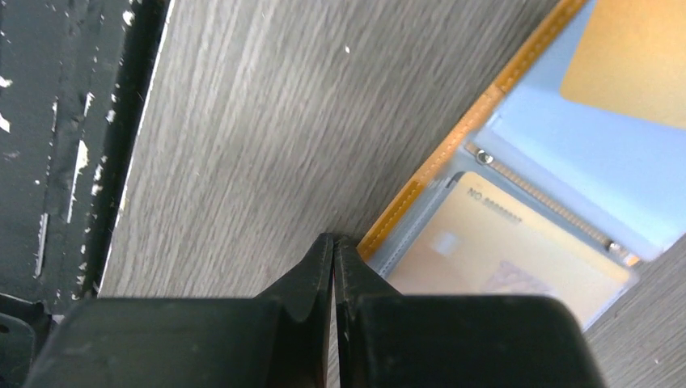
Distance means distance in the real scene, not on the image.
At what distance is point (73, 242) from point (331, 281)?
0.133m

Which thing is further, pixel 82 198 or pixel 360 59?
pixel 82 198

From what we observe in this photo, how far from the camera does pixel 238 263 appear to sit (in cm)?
15.8

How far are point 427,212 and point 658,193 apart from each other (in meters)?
0.084

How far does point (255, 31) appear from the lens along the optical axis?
0.378 feet

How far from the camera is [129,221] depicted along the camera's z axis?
14.9 cm

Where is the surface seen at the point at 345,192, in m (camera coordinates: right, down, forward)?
(0.002, -0.002, 0.141)

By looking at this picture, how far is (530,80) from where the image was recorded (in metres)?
0.117

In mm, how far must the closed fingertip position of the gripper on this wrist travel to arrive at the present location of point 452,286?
56

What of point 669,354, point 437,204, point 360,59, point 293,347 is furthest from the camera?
point 669,354

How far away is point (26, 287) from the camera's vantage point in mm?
167

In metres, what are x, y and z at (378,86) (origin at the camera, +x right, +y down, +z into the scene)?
(0.014, -0.039, 0.122)

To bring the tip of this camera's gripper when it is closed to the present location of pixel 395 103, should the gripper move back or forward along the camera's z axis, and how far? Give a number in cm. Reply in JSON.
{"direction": "back", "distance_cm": 2.5}

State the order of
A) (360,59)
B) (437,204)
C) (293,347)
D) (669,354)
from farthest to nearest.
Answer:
(669,354), (437,204), (360,59), (293,347)

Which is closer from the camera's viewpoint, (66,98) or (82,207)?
(66,98)

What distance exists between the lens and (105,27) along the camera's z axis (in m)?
0.115

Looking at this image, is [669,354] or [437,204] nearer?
[437,204]

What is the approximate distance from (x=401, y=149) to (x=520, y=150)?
43 millimetres

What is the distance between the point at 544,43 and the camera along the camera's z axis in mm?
114

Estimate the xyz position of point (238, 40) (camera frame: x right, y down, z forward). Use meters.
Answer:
(-0.034, -0.053, 0.117)

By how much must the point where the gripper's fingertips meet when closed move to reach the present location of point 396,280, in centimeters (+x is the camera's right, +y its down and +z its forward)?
(2.9, 1.9, 0.5)

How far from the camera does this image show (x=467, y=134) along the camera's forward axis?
12.7cm

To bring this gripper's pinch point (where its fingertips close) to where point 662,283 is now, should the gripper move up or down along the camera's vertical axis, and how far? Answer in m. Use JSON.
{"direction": "down", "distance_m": 0.020}

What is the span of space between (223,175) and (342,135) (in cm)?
5.0

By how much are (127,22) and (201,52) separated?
0.082ft

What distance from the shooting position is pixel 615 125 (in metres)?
0.119

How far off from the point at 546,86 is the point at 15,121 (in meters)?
0.191
